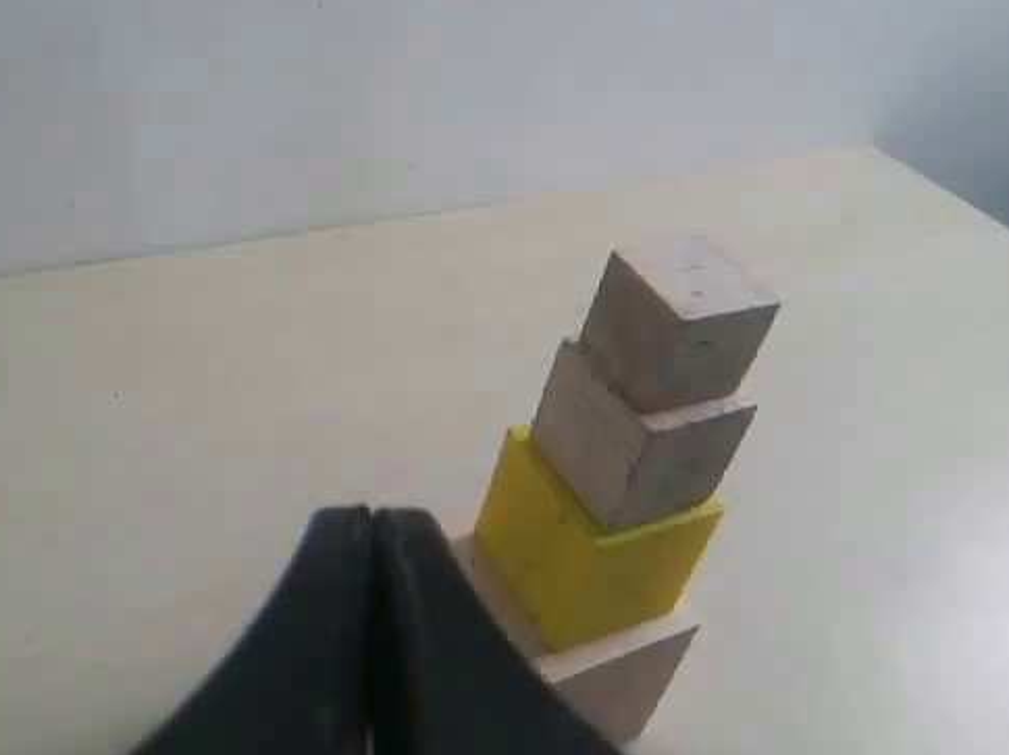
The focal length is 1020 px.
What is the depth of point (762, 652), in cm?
49.9
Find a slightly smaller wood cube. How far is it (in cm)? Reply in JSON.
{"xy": [639, 466], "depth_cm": 33.4}
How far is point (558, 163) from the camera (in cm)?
81.9
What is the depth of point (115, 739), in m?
0.41
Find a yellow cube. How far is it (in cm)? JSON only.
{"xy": [585, 581], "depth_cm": 36.1}
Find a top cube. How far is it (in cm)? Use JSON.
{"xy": [677, 325], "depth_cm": 31.1}
